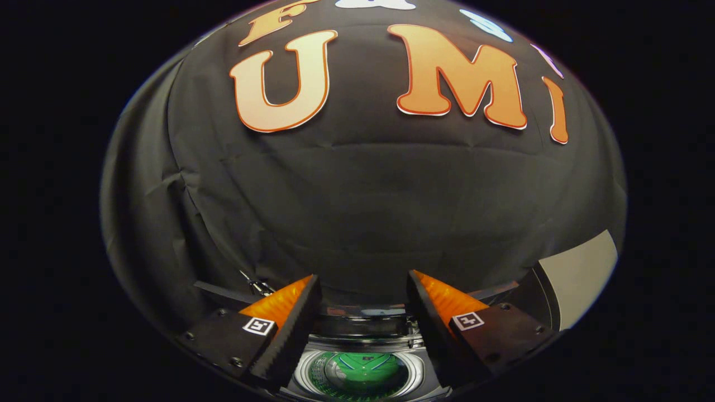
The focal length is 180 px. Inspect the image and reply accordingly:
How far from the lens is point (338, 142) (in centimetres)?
38.0

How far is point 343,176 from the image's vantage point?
42.7cm

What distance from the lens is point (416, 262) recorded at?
0.56 m

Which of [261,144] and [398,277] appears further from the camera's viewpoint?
[398,277]

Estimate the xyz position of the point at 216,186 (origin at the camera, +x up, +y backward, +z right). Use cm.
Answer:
(6.8, -45.3, -49.3)

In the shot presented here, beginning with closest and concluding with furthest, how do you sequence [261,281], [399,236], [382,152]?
1. [382,152]
2. [399,236]
3. [261,281]

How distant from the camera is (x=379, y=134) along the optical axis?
36.1cm

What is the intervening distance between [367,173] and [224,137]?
45.2 cm

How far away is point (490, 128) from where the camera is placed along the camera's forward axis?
0.31 m

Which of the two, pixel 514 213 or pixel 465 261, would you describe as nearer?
pixel 514 213

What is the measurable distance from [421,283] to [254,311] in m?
0.12

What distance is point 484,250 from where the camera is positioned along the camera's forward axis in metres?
0.51

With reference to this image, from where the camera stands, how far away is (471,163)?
1.197 feet

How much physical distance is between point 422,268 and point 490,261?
0.963 ft

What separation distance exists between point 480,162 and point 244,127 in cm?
62.2

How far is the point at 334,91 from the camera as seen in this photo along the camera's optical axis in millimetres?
310

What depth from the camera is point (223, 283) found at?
1.819ft

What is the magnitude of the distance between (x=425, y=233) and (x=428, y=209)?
0.10 m

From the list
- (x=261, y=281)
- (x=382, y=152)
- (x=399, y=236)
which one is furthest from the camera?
(x=261, y=281)

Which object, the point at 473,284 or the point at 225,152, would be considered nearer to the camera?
the point at 225,152

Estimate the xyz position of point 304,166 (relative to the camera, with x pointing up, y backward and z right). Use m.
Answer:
(0.107, -0.421, -0.145)

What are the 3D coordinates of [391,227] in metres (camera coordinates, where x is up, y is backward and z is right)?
(-0.076, -0.494, 0.080)

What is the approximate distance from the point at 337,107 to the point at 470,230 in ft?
1.72
